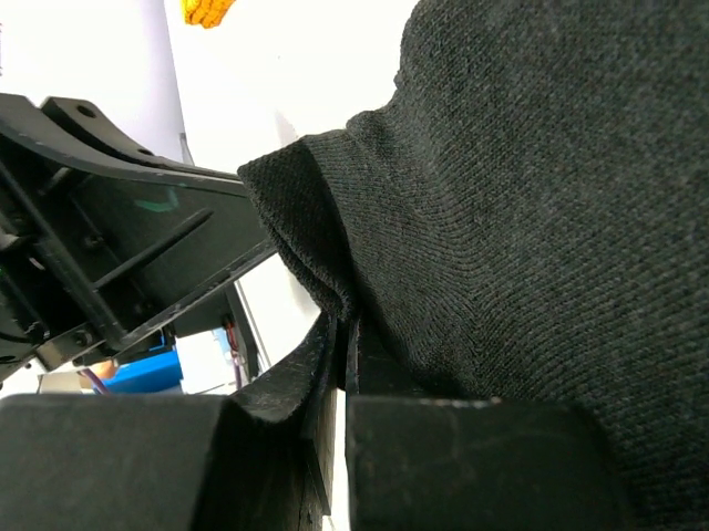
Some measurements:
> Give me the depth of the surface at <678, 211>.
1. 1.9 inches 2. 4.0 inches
1.
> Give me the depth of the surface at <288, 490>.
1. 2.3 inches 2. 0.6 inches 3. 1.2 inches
1.
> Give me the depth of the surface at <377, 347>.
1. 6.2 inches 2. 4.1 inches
2.
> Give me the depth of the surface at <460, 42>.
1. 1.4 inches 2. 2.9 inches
2.
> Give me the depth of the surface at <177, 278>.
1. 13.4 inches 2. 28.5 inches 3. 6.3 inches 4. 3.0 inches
3.
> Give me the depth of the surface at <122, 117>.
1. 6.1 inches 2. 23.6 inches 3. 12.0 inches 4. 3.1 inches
2.
